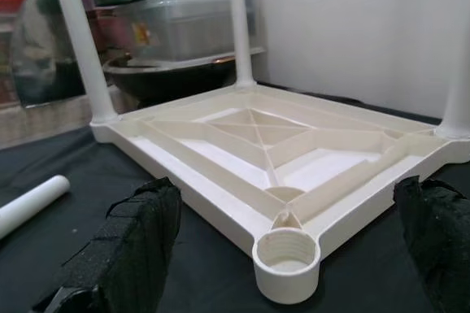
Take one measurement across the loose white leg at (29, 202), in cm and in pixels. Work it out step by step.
Actual size ≈ 2.9 cm
Edges: (23, 194), (37, 213)
Size in the image = √((37 − 23)² + (213 − 194)²) = 24 px
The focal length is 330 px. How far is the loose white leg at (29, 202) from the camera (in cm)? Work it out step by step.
Depth = focal length × actual size ÷ size in the image = 330 × 2.9 ÷ 24 = 39.9 cm
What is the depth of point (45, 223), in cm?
40.1
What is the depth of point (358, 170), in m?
0.399
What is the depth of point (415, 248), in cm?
9.0
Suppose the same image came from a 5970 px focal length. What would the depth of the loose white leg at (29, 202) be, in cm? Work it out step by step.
Depth = focal length × actual size ÷ size in the image = 5970 × 2.9 ÷ 24 = 721.4 cm
